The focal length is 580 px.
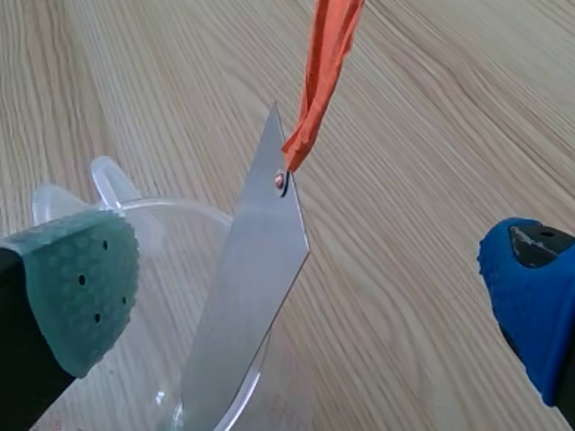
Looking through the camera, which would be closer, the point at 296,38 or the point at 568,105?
the point at 568,105

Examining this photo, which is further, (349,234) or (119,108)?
(119,108)

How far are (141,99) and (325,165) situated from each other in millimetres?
139

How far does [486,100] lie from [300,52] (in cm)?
12.1

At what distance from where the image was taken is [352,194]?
0.924ft

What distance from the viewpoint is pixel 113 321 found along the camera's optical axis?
11.9 cm

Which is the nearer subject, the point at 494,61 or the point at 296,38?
the point at 494,61

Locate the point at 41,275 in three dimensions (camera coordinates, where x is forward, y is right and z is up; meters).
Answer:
(0.103, -0.041, -0.010)

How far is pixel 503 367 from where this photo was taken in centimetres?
21.2

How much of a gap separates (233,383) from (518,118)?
0.201 m

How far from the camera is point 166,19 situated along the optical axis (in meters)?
0.416

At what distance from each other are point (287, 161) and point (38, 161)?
0.282 metres

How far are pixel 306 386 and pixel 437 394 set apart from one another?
0.052 metres

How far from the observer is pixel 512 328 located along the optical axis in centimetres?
10.7

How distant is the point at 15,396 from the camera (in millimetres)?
101

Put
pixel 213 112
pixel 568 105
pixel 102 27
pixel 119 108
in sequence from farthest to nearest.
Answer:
1. pixel 102 27
2. pixel 119 108
3. pixel 213 112
4. pixel 568 105

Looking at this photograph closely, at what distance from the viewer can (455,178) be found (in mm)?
269

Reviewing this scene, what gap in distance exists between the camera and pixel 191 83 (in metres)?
0.367

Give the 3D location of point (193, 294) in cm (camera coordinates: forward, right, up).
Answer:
(27.5, -4.3, -3.7)

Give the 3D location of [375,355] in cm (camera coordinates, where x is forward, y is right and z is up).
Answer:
(23.2, 3.6, -5.7)

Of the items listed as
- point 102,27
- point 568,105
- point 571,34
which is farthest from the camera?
point 102,27

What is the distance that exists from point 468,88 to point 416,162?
55mm

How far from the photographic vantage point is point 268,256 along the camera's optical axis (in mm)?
135
